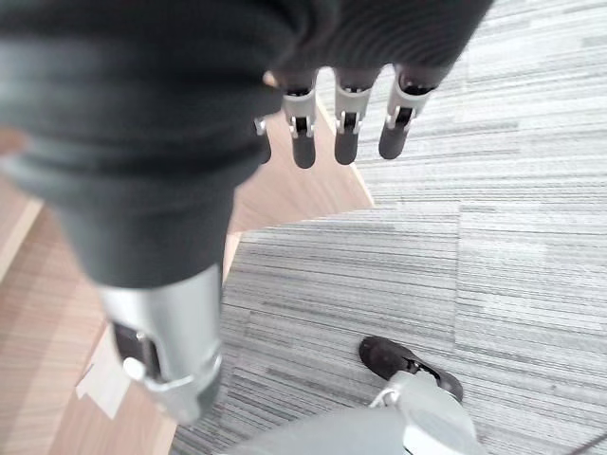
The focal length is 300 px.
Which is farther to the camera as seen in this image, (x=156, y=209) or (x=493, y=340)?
(x=493, y=340)

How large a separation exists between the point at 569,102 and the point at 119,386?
1.122 meters

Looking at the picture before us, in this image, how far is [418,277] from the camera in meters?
0.608

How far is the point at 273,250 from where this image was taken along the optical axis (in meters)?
0.802

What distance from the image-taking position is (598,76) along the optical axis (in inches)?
23.11

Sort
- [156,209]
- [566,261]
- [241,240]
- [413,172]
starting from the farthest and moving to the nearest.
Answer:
[241,240], [413,172], [566,261], [156,209]

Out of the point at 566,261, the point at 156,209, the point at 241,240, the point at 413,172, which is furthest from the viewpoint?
the point at 241,240

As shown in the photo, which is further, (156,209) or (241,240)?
(241,240)

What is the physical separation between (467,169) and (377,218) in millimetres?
209

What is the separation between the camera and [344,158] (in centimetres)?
20.8

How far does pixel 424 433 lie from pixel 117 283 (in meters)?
0.251

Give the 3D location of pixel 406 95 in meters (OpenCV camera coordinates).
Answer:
(0.051, -0.064, 0.131)

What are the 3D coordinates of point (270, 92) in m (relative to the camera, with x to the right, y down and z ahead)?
(-0.004, -0.032, 0.064)

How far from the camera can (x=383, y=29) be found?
0.069 metres

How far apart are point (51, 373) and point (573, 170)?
109.5 cm

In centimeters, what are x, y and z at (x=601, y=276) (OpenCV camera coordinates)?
(50.7, 5.6, 48.1)

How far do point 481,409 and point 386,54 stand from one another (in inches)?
23.27

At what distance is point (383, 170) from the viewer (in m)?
0.747

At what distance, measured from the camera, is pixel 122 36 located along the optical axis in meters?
0.043

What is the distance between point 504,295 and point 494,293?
0.046 feet

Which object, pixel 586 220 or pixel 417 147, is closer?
pixel 586 220

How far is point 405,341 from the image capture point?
57.0cm

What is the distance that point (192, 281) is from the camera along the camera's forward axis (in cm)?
7.1
